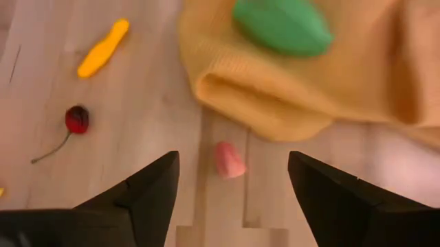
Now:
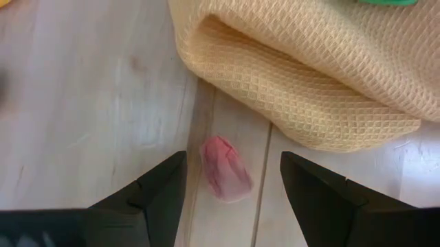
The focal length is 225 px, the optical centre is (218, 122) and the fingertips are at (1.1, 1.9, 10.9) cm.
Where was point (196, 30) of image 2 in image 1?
[203, 80]
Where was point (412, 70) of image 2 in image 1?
[321, 91]
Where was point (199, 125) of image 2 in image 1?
[207, 133]
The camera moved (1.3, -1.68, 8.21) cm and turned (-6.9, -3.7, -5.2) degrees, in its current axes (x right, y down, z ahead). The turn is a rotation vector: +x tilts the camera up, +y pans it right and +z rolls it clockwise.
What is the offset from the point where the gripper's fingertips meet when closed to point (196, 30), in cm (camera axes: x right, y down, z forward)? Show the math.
In image 1: (203, 80)
Lens distortion: small
Corrected for the turn = (203, 80) rotated by (6.9, 3.7, 5.2) degrees = (223, 51)
Shift in x = 223 - 196 = 27 px
Pixels from centre = 223 - 218 = 5 px
Depth = (focal length · move right - pixels from centre · move ahead) / shift = (225 · 1.3 - 5 · 8.21) / 27 = (292.5 - 41.05) / 27 = 251.45 / 27 = 9.3 cm
Right of the camera = (x - centre x) · depth / focal length = (196 - 218) · 9.3 / 225 = -0.9 cm
Down from the camera = (y - centre y) · depth / focal length = (30 - 122) · 9.3 / 225 = -3.8 cm
From the fingertips = (right, down, depth) - fingertips = (-0.9, -3.8, 9.3) - (1.1, 1.9, 10.9) = (-2.0, -5.7, -1.6) cm
Between the fingers? no
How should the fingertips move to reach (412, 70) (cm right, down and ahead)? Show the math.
In image 1: (321, 91)
Lens distortion: small
Corrected for the turn = (321, 91) rotated by (6.9, 3.7, 5.2) degrees = (346, 72)
Shift in x = 346 - 412 = -66 px
Pixels from centre = 346 - 218 = 128 px
Depth = (focal length · move right - pixels from centre · move ahead) / shift = (225 · 1.3 - 128 · 8.21) / (-66) = (292.5 - 1050.88) / (-66) = -758.38 / (-66) = 11.5 cm
Right of the camera ≈ 10.1 cm
Down from the camera ≈ -2.7 cm
From the fingertips = (right, down, depth) - fingertips = (10.1, -2.7, 11.5) - (1.1, 1.9, 10.9) = (9.0, -4.6, 0.6) cm
Between the fingers? no
